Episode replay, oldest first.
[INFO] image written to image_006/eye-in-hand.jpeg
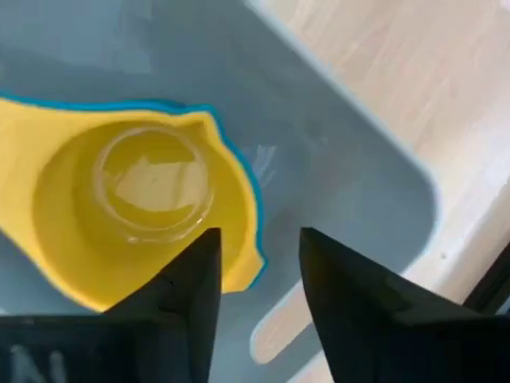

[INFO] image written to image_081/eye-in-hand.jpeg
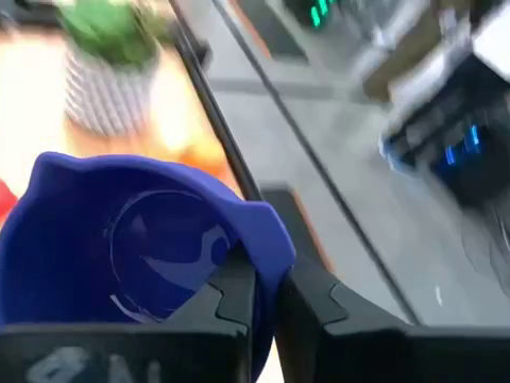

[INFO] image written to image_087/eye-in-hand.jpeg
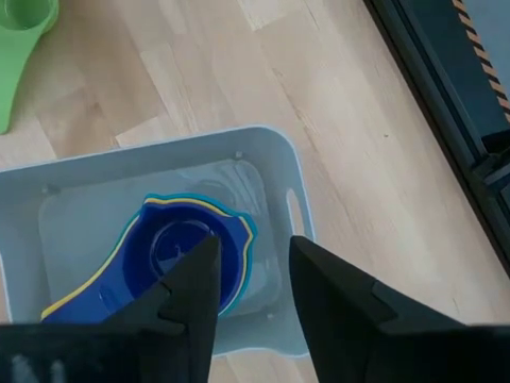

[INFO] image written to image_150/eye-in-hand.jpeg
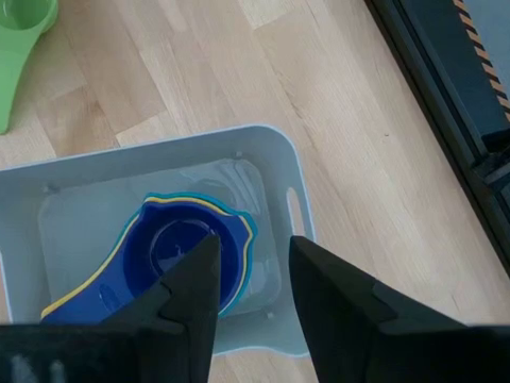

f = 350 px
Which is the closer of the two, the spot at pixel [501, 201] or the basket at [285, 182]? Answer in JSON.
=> {"value": "basket at [285, 182]"}
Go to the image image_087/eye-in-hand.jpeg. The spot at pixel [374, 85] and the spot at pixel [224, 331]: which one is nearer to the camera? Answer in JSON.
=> {"value": "spot at pixel [224, 331]"}
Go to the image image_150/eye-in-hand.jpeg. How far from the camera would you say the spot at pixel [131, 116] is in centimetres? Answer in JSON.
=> {"value_cm": 26.8}
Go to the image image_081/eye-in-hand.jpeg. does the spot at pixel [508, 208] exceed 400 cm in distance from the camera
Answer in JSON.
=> {"value": false}
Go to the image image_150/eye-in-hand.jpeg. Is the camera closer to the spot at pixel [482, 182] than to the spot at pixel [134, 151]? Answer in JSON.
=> {"value": false}
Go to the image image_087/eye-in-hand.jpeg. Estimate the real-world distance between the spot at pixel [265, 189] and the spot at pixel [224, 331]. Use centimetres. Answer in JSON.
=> {"value_cm": 11.0}
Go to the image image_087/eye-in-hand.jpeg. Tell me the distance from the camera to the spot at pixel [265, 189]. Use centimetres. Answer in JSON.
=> {"value_cm": 27.7}
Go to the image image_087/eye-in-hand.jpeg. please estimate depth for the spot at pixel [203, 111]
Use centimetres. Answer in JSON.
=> {"value_cm": 27.7}
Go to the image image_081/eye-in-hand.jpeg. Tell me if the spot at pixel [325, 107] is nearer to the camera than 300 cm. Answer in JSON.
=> {"value": true}
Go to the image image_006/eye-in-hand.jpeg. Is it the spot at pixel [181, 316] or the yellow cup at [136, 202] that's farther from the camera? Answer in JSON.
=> {"value": "yellow cup at [136, 202]"}
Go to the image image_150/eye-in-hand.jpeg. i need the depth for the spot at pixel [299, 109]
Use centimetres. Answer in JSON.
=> {"value_cm": 28.9}
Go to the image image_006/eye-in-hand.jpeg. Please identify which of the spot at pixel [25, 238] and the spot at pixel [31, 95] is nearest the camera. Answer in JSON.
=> {"value": "spot at pixel [25, 238]"}
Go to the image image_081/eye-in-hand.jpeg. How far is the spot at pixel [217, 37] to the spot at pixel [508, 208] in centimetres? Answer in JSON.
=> {"value_cm": 241.0}
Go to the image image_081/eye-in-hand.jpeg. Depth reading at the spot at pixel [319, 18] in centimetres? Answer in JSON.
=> {"value_cm": 332.3}
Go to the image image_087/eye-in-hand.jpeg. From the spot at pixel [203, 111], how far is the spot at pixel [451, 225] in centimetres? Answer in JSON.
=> {"value_cm": 22.9}
